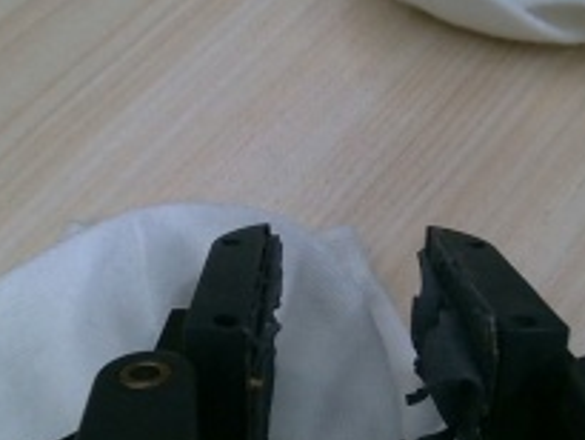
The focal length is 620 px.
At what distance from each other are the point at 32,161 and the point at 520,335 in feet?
0.396

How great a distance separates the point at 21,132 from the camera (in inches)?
5.99

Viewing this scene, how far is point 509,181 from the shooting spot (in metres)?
0.141

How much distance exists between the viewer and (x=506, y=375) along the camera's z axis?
71 millimetres

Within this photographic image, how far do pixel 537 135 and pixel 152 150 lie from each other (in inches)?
3.58

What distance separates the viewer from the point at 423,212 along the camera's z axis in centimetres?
13.8

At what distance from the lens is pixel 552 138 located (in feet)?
0.478

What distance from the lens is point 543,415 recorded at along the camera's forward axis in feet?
0.236

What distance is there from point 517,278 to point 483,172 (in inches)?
2.54

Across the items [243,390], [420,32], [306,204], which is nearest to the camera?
[243,390]

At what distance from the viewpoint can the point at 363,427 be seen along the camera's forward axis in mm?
90

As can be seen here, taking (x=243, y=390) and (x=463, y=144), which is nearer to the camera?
(x=243, y=390)

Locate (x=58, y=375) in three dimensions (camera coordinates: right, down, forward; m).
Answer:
(-0.035, 0.023, 0.091)

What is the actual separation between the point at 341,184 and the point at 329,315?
53 mm

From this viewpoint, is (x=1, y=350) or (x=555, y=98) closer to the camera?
(x=1, y=350)

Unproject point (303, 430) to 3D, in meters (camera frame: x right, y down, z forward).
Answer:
(0.002, 0.030, 0.087)

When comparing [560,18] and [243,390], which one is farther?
[560,18]

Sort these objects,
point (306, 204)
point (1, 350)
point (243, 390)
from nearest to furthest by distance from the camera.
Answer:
point (243, 390)
point (1, 350)
point (306, 204)

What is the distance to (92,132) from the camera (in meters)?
0.151

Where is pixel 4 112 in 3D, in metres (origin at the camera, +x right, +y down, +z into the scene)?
(-0.072, -0.027, 0.155)

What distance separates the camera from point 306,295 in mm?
96

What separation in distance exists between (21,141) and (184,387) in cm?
10.9

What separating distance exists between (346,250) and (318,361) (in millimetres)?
44
